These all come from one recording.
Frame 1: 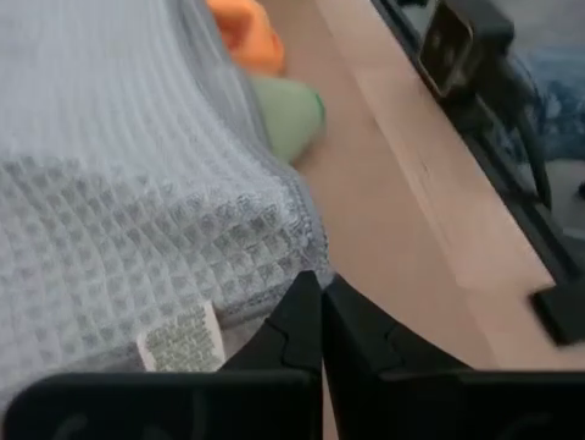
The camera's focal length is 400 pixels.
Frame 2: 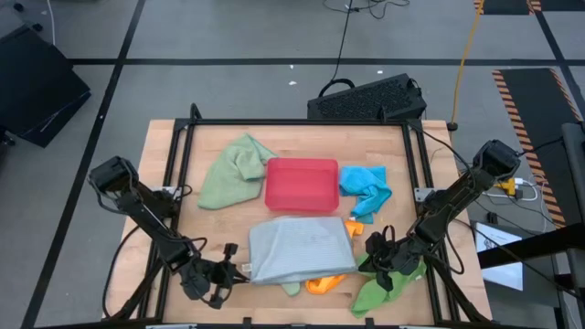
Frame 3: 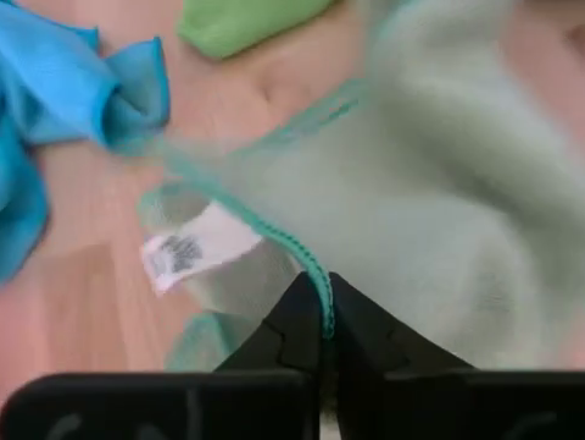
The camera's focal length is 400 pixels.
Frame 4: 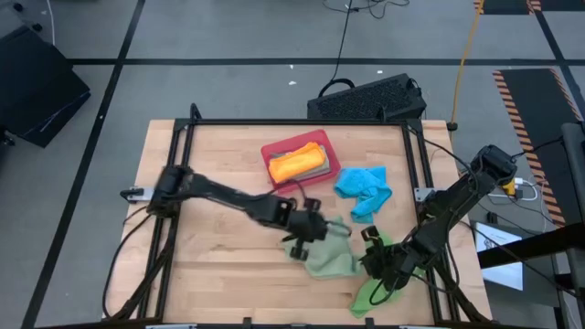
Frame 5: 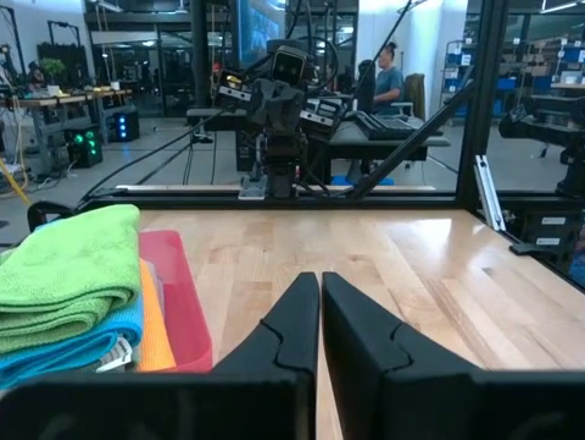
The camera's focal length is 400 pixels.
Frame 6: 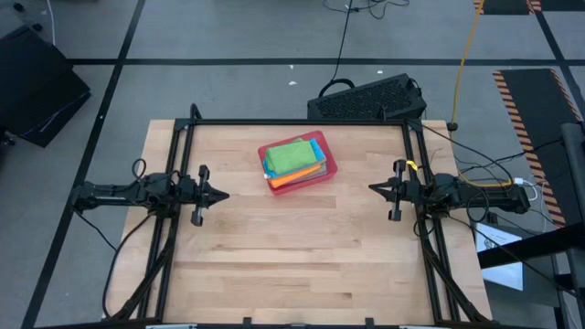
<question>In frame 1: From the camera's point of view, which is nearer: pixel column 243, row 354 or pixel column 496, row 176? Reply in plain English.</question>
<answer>Of the two, pixel column 243, row 354 and pixel column 496, row 176, the one nearest the camera is pixel column 243, row 354.</answer>
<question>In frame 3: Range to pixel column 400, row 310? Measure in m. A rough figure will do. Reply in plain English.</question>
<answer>Pixel column 400, row 310 sits 0.18 meters from the camera.</answer>
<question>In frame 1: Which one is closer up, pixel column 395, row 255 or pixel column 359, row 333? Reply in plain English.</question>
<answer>Of pixel column 395, row 255 and pixel column 359, row 333, the lower depth value goes to pixel column 359, row 333.</answer>
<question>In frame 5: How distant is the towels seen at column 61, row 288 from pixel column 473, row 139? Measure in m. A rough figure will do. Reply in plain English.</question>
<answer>Straight-line distance, pixel column 473, row 139 to the towels seen at column 61, row 288: 0.71 meters.</answer>
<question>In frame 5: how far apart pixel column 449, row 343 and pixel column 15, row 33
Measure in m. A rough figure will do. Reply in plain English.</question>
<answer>The 3D distance between pixel column 449, row 343 and pixel column 15, row 33 comes to 5.02 meters.</answer>
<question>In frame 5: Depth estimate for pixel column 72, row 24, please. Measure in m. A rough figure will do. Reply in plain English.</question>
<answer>Measured from the camera, pixel column 72, row 24 is 4.32 meters away.</answer>
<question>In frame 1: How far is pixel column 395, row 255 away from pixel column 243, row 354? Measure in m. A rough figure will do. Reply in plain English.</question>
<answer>A straight line from pixel column 395, row 255 to pixel column 243, row 354 would be 0.15 meters long.</answer>
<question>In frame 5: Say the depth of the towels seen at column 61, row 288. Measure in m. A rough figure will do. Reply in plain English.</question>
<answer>The distance between the camera and the towels seen at column 61, row 288 comes out to 0.26 meters.</answer>
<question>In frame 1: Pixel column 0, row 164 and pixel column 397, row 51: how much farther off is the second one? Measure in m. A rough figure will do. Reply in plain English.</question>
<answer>The range offset of pixel column 397, row 51 beyond pixel column 0, row 164 is 0.14 meters.</answer>
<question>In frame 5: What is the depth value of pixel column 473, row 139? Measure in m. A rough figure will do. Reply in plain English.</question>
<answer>The z-distance from the camera to pixel column 473, row 139 is 0.74 meters.</answer>
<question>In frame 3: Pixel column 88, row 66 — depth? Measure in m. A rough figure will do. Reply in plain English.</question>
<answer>The range from the camera to pixel column 88, row 66 is 0.22 meters.</answer>
